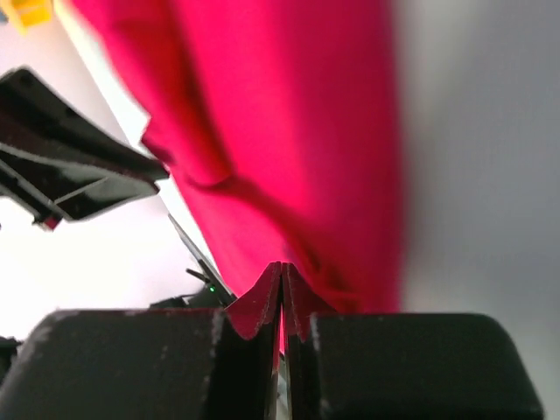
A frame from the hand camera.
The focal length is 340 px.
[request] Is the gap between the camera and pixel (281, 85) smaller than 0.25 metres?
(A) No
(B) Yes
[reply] B
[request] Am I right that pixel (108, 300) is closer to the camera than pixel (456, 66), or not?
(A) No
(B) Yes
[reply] A
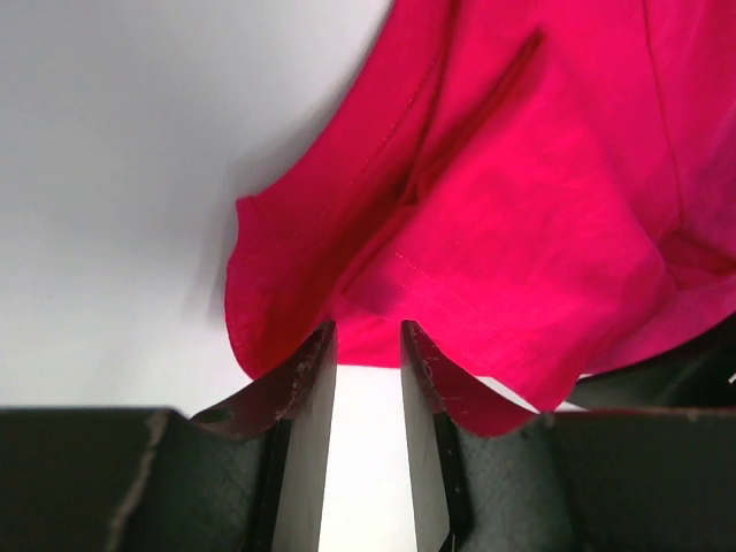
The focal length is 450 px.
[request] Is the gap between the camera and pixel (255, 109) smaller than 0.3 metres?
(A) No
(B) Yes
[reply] B
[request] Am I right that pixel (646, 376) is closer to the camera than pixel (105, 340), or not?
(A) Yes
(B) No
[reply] B
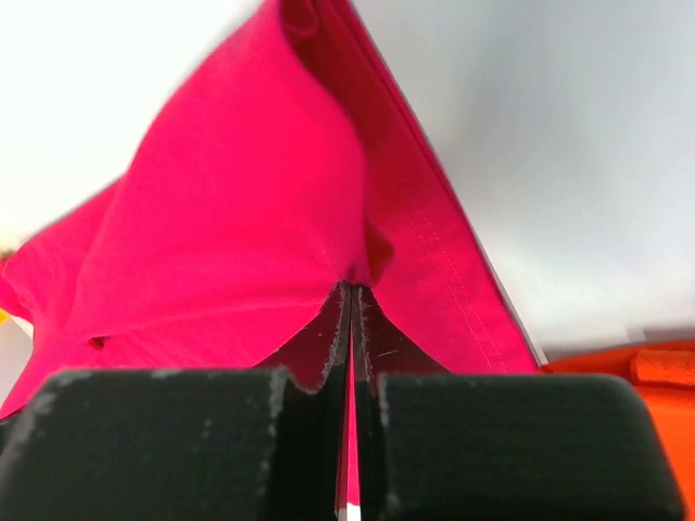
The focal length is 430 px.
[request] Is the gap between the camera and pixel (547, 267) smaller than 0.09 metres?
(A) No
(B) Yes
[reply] A
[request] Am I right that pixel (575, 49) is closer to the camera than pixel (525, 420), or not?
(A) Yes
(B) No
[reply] B
